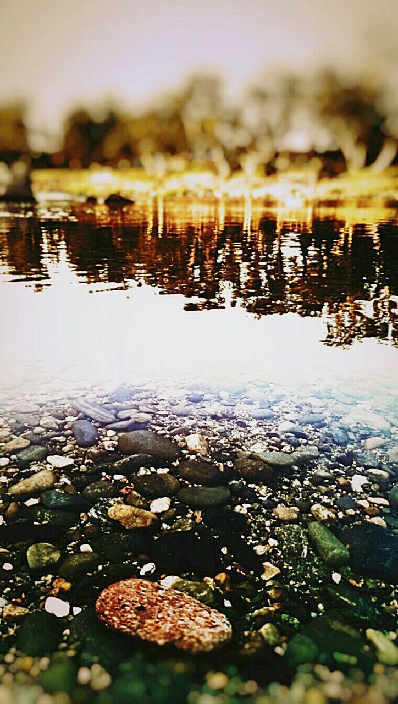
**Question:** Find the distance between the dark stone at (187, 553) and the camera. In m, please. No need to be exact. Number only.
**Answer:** 0.57

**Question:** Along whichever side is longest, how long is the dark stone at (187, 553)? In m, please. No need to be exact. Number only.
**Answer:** 0.07

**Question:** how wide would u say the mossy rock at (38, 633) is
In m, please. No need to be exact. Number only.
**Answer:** 0.04

